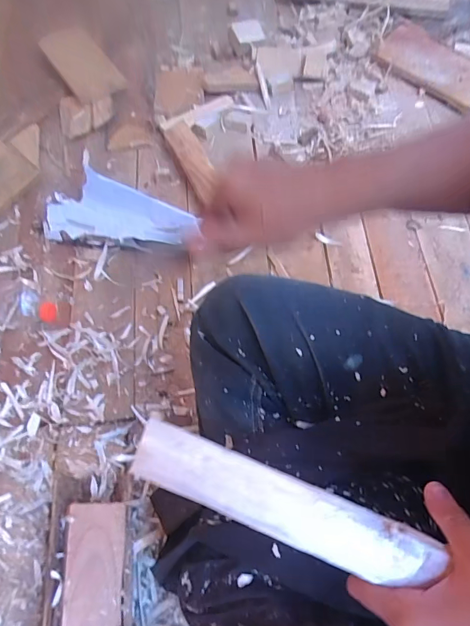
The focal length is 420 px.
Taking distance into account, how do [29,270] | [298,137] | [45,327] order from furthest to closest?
[298,137] > [29,270] > [45,327]

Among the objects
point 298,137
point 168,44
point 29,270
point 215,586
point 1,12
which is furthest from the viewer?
point 1,12

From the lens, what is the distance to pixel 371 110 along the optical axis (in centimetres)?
89.3

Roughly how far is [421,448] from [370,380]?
0.08 meters

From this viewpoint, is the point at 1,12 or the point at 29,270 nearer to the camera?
the point at 29,270

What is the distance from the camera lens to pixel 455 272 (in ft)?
2.28

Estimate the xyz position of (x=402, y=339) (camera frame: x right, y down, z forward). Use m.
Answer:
(0.167, 0.030, 0.413)

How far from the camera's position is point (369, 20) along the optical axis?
1.03m

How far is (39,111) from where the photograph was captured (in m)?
0.87

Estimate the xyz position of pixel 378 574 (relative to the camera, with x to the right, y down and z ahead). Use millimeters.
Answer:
(90, 165, 236)

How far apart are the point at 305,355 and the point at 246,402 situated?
0.07 metres

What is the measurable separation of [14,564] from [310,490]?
1.385 feet

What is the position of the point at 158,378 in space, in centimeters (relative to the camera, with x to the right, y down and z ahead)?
(-10.8, 9.8, 59.5)

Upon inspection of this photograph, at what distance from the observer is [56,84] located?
35.44 inches

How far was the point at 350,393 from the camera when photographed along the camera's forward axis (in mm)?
384

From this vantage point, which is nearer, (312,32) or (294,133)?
(294,133)

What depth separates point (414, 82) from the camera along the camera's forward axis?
0.93 meters

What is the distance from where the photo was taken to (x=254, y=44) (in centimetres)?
96.9

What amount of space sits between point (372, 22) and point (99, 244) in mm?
791

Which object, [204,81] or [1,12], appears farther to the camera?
[1,12]

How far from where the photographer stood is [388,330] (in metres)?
0.42

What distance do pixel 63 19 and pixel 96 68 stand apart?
53.3 cm

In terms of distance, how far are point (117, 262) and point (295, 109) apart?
0.47 m
